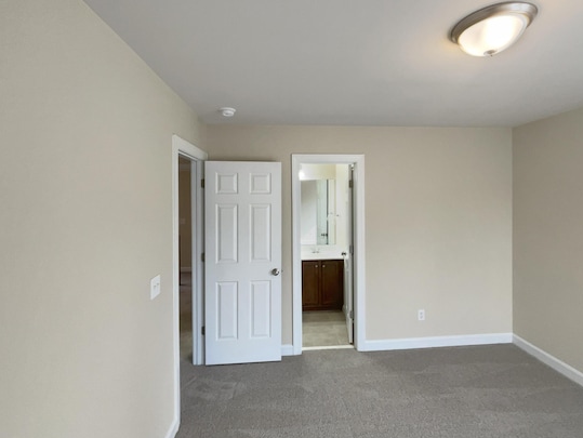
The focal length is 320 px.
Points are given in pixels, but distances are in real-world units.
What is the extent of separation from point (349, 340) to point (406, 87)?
8.71 ft

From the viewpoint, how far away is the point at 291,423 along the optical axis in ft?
7.41

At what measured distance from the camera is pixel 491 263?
3435mm

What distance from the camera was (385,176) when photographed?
337 centimetres

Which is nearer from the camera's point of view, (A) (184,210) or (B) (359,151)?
(B) (359,151)

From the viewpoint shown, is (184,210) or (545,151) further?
(184,210)

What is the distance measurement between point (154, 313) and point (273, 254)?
1.43m

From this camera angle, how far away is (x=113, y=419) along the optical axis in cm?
141

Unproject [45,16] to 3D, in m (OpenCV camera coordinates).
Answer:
(-0.76, -0.63, 1.04)

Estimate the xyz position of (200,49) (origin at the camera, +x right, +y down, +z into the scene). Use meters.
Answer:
(-0.45, -0.84, 1.64)

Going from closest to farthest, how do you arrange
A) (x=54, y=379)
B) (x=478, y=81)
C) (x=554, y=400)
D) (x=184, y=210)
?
1. (x=54, y=379)
2. (x=478, y=81)
3. (x=554, y=400)
4. (x=184, y=210)

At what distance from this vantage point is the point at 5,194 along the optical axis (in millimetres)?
860

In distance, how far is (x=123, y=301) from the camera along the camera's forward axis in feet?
5.00

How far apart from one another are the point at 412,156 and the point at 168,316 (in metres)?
2.76

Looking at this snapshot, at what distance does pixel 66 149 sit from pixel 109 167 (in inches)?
11.5

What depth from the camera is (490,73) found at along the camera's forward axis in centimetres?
190

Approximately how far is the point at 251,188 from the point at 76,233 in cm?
203

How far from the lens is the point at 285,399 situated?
100 inches

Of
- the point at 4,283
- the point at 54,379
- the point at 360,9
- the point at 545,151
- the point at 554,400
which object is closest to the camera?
the point at 4,283

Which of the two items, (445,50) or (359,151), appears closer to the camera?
(445,50)

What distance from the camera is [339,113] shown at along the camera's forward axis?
9.15 feet

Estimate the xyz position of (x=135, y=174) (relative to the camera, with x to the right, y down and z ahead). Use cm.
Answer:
(-79, -22, 167)

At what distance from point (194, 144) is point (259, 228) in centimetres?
97
